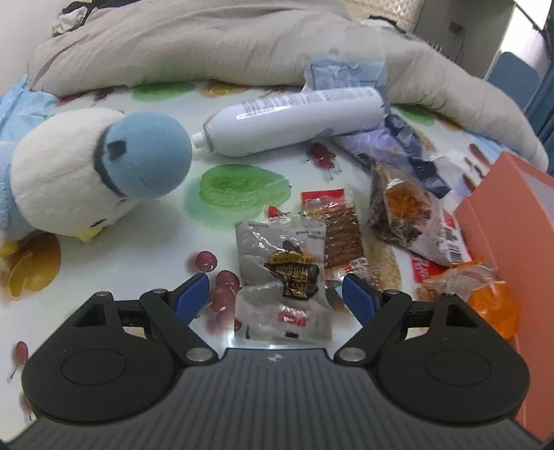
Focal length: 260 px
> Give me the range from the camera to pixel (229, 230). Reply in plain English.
I'd estimate 22.5 cm.
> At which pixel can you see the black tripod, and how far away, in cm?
I can't find the black tripod in this picture.
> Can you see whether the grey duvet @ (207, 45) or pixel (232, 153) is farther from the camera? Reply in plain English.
The grey duvet @ (207, 45) is further.
